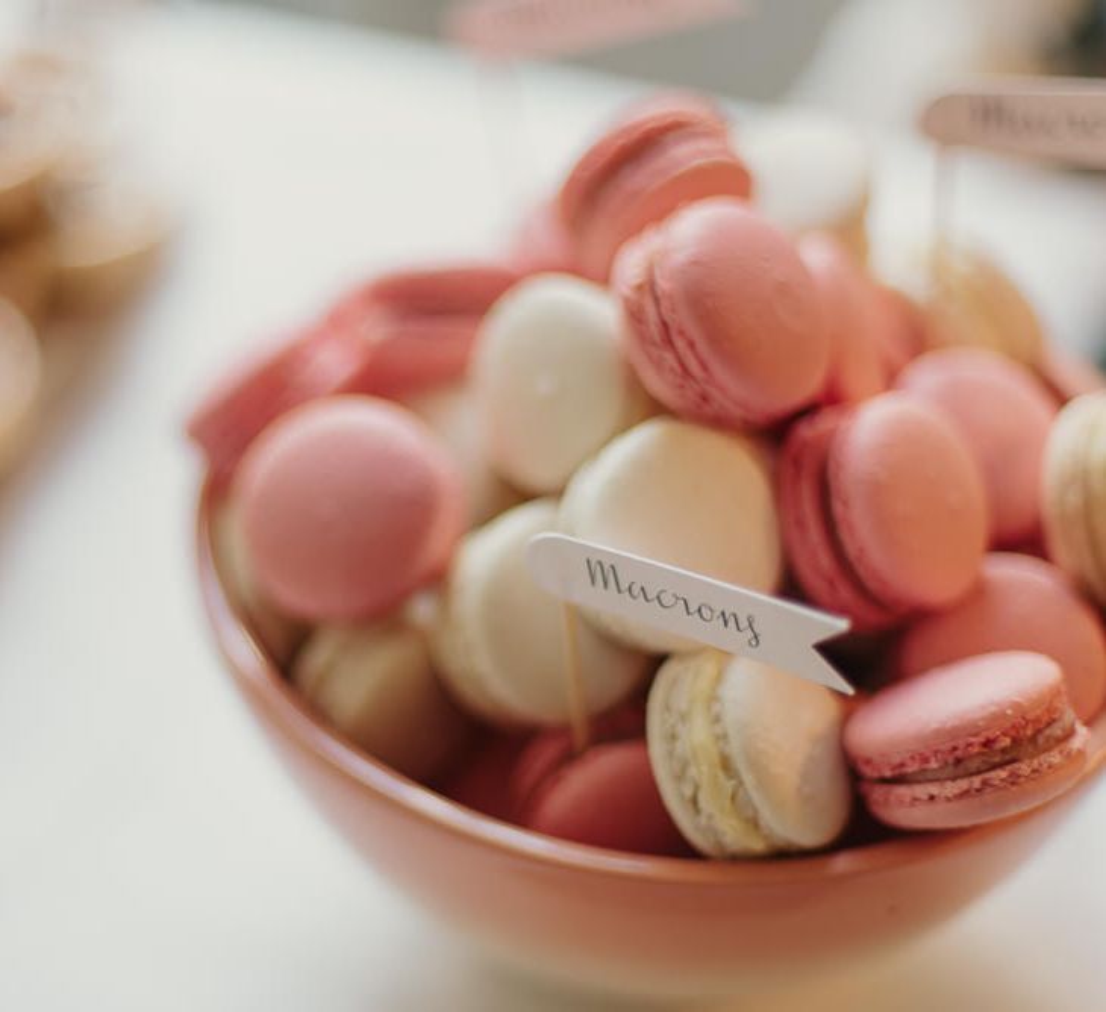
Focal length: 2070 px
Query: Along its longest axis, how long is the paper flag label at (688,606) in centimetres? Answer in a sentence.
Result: Taking its longest dimension, the paper flag label at (688,606) measures about 7 cm.
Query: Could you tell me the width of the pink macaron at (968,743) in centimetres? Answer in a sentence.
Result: The pink macaron at (968,743) has a width of 4 cm.
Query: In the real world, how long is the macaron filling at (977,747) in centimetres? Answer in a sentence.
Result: The true length of the macaron filling at (977,747), not its pixel size, is 4 cm.
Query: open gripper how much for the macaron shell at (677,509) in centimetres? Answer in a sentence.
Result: Measured across, the macaron shell at (677,509) comes to 5 cm.
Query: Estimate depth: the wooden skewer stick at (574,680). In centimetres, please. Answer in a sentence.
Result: The z-distance from the camera to the wooden skewer stick at (574,680) is 43 cm.
